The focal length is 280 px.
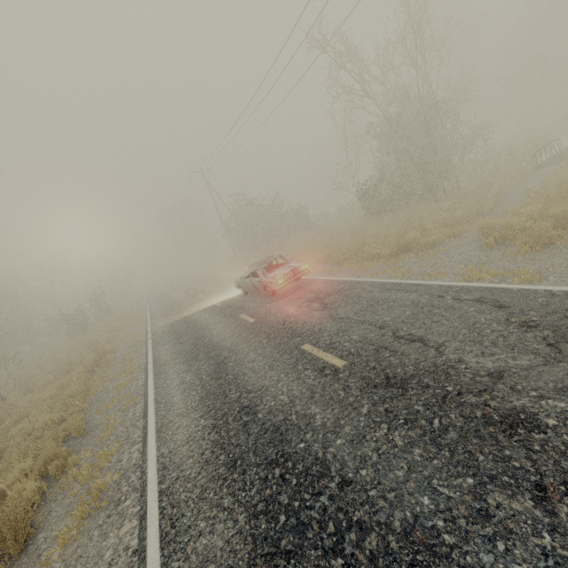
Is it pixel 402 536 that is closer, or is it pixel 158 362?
pixel 402 536

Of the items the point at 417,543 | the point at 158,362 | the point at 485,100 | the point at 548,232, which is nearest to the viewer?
the point at 417,543

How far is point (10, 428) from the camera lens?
10461 mm

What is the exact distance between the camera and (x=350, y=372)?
4.95 meters

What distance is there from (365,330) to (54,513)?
264 inches

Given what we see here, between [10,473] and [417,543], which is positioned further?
[10,473]

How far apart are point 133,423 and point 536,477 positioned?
755cm

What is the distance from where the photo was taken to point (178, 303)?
67.5ft

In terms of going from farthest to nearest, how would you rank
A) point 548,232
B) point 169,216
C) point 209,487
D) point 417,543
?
point 169,216 > point 548,232 > point 209,487 > point 417,543

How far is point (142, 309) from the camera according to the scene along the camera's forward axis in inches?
1085

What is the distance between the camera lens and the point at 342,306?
26.0 ft

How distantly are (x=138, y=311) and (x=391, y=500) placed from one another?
2887cm

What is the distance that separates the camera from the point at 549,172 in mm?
13016

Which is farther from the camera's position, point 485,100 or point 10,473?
point 485,100

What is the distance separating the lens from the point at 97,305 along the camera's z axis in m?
30.2

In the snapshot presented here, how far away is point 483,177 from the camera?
18.0 metres

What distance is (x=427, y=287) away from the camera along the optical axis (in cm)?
710

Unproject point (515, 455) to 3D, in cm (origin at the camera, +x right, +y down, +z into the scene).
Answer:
(221, 165, 272)

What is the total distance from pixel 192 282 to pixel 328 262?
20.2 meters

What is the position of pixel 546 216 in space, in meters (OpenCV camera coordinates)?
(7.94, -2.03, 8.59)
